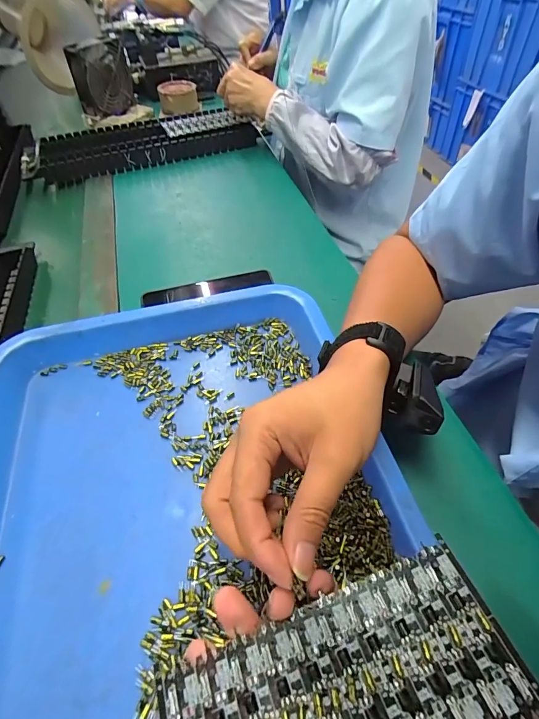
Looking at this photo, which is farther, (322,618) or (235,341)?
(235,341)

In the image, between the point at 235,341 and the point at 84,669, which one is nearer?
the point at 84,669

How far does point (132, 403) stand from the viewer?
0.362 meters

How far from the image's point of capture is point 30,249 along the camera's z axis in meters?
0.517

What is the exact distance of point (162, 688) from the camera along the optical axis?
178 mm

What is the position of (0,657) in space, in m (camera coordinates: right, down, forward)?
(-0.182, 0.201, 0.249)

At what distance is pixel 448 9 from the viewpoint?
1649 mm

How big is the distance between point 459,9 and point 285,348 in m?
2.105

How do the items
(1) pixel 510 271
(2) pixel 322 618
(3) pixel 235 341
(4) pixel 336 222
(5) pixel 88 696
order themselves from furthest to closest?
(4) pixel 336 222
(3) pixel 235 341
(1) pixel 510 271
(5) pixel 88 696
(2) pixel 322 618

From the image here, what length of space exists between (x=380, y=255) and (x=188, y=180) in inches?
16.27

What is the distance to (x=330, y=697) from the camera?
0.170m

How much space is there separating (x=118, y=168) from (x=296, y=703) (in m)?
0.768

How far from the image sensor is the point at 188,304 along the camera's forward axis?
402 mm

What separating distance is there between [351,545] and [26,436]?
0.305 metres

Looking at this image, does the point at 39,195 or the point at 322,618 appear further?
the point at 39,195

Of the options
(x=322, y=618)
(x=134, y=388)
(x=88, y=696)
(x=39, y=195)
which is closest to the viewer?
(x=322, y=618)

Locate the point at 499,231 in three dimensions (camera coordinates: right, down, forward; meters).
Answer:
(0.177, -0.099, 0.283)

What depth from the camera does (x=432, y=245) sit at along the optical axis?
0.345 meters

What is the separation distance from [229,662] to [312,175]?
29.26 inches

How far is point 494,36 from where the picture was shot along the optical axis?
148.2 centimetres

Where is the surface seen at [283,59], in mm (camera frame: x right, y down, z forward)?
(26, -556, 681)

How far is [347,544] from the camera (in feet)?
0.905

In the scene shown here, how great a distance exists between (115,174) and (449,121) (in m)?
1.888
